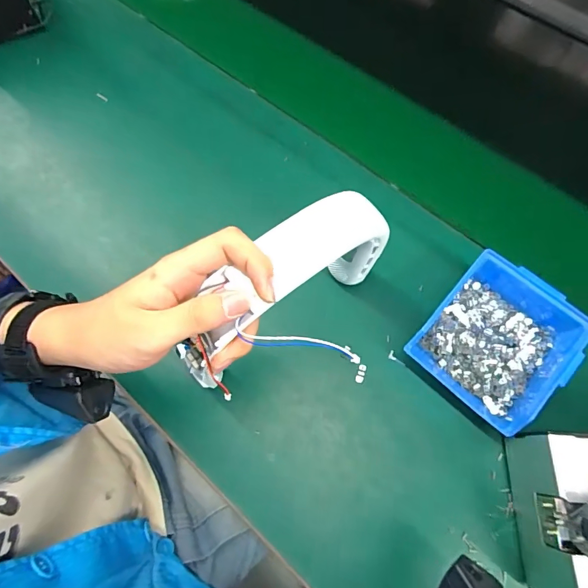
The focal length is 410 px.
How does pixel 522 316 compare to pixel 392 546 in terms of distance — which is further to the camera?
pixel 522 316

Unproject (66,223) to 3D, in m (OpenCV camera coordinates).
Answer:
(-0.297, -0.093, 0.526)

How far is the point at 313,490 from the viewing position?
400 mm

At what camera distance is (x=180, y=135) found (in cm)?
57.2

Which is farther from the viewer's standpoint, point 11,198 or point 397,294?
point 11,198

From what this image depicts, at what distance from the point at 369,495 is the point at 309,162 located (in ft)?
1.31

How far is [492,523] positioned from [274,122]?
1.699 feet

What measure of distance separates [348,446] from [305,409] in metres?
0.05

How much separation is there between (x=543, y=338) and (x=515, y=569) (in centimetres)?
21.8

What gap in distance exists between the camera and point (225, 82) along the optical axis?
574 mm

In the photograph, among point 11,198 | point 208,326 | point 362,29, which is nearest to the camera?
point 208,326

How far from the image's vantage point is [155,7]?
2.401 ft

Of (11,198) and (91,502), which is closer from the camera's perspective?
(91,502)

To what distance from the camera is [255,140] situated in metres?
0.56

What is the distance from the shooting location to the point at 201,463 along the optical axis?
1.346 ft

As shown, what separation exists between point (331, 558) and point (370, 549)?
36mm

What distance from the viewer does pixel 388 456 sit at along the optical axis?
1.354 ft

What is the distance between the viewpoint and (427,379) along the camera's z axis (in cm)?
44.6

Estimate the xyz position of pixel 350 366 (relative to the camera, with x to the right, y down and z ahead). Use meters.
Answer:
(0.060, 0.076, 0.446)

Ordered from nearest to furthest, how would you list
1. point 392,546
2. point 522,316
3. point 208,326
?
1. point 208,326
2. point 392,546
3. point 522,316

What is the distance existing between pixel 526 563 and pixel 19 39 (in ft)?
3.06

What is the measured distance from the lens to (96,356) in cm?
26.5

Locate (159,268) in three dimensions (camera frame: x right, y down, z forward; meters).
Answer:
(-0.087, -0.017, 0.264)
